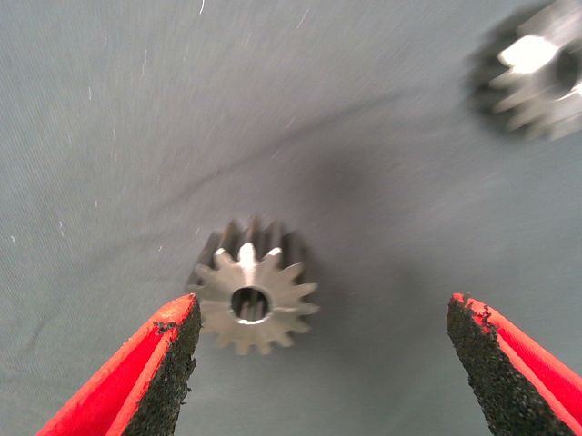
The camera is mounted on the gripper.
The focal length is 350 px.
Compute the depth difference, the spot at pixel 408,143 minus the spot at pixel 525,404. Use cm. Tell me briefly.
About 8.0 centimetres further away.
Depth of the larger gear @ 254,296 from the viewer? Use cm. Answer in a sentence.
That's 13.7 centimetres.
What's the distance from my viewpoint to the spot at pixel 415,119? Use cm. Tell me briefly.
Close to 14.1 centimetres.
Find the distance between the spot at pixel 517,27 and the camera. Use cm. Tell me briefly.
12.1 centimetres from the camera.
In this photo, does the spot at pixel 255,53 lie less than 8 centimetres from the point the shot was taken from? Answer yes or no.
No.
How far away does the spot at pixel 509,212 sit from the point where this was shot? Use cm. Tell me briefly.
Close to 15.7 centimetres.
What's the depth to the spot at pixel 304,89? Use cm. Tell me briefly.
Roughly 13.5 centimetres.
